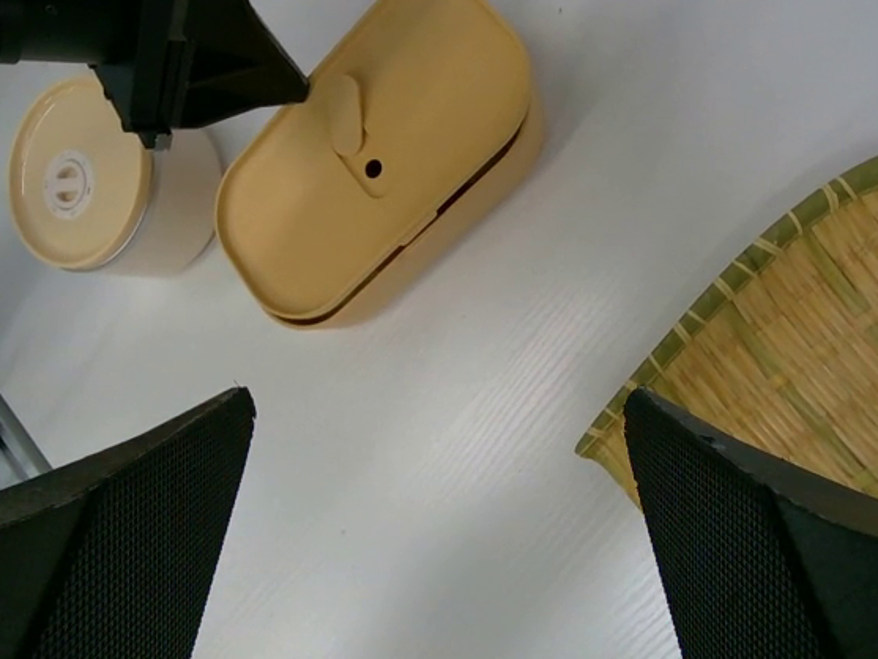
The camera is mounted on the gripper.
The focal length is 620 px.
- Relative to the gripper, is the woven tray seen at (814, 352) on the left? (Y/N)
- N
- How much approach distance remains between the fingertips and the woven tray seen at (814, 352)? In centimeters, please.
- Approximately 8.3 cm
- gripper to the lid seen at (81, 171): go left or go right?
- Left
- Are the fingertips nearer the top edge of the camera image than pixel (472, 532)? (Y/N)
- Y
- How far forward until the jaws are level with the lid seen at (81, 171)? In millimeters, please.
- Approximately 221 mm
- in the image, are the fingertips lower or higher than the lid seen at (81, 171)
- Lower
